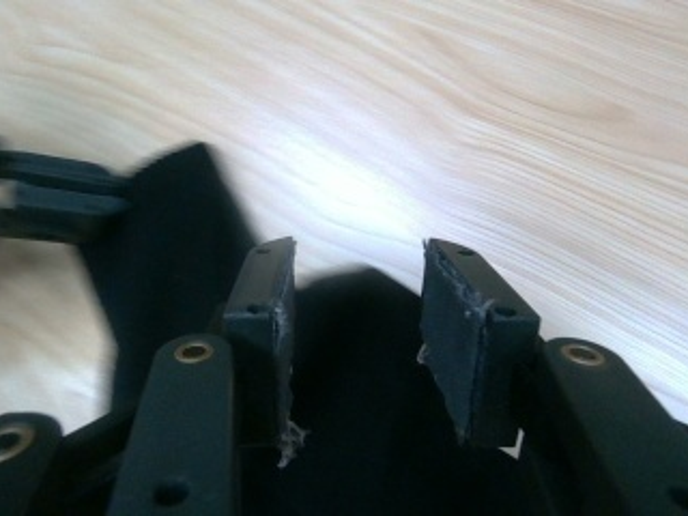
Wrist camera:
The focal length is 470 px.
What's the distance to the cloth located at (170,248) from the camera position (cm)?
approximately 19.2 centimeters
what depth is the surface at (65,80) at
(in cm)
approximately 24.3 centimeters
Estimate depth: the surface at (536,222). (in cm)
approximately 18.7 centimeters
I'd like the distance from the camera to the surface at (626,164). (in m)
approximately 0.193 meters
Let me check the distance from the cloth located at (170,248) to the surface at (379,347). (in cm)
approximately 9.5 centimeters
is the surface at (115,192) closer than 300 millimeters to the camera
yep
